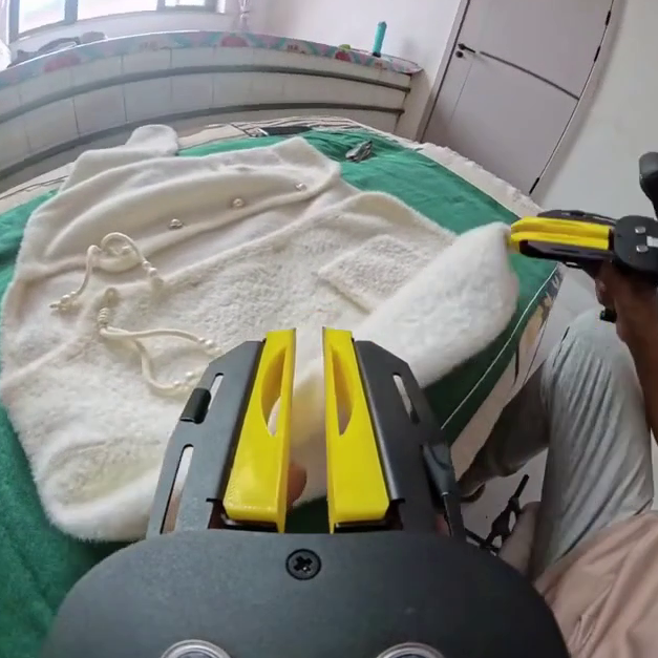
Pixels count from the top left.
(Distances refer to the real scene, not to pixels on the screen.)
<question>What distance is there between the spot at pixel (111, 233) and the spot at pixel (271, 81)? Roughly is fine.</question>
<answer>61 inches</answer>
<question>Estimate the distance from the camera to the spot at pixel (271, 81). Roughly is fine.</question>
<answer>51 inches</answer>
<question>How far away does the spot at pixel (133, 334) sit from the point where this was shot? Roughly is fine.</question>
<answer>10 inches</answer>
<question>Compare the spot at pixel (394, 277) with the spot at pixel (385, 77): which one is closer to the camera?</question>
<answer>the spot at pixel (394, 277)</answer>
